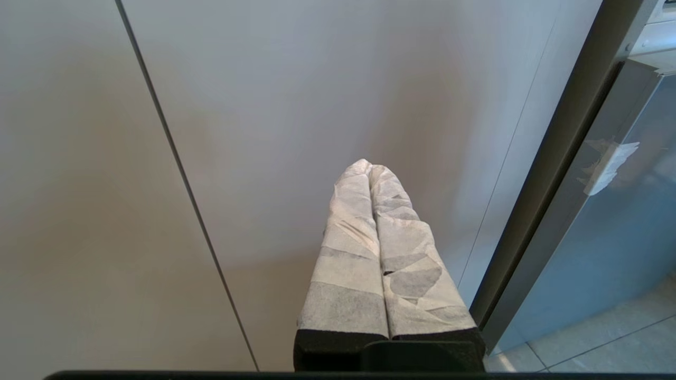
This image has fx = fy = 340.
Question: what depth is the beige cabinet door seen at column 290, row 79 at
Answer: 13.0 inches

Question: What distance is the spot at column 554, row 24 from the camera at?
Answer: 16.0 inches

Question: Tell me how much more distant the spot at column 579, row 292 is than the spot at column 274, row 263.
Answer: 12.5 inches

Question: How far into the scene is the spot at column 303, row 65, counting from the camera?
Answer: 12.9 inches

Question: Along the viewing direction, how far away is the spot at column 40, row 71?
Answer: 10.1 inches

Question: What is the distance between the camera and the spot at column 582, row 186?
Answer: 20.7 inches

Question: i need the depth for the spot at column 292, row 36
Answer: 12.1 inches

